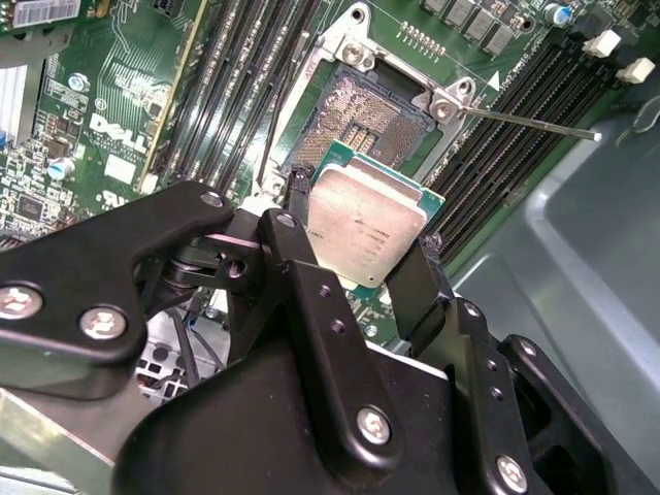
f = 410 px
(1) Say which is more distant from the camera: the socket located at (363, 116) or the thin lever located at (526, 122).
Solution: socket
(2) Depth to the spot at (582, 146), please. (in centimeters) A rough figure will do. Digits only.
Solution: 19
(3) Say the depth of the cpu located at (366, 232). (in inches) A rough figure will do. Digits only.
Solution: 6
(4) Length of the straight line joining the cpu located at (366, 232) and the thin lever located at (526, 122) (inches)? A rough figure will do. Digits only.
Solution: 3
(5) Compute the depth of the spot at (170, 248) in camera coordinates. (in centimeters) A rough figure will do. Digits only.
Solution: 9
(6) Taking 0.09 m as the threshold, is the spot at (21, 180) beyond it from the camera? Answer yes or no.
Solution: yes
